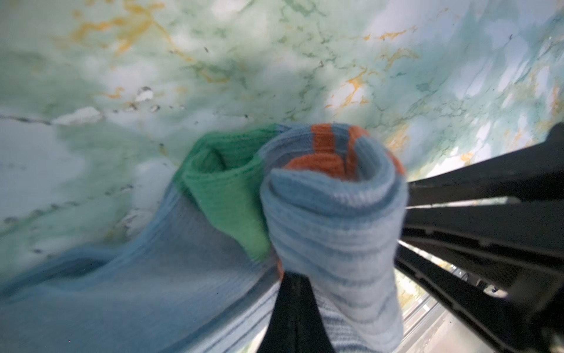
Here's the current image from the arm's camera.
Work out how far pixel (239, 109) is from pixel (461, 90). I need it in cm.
15.8 centimeters.
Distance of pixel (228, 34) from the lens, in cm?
6.8 centimeters.
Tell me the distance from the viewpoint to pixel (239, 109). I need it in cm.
7.7 centimeters.
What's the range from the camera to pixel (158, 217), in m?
0.072 meters.
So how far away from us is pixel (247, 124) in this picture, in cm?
8.0 centimeters.
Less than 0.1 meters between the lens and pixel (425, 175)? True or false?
False.
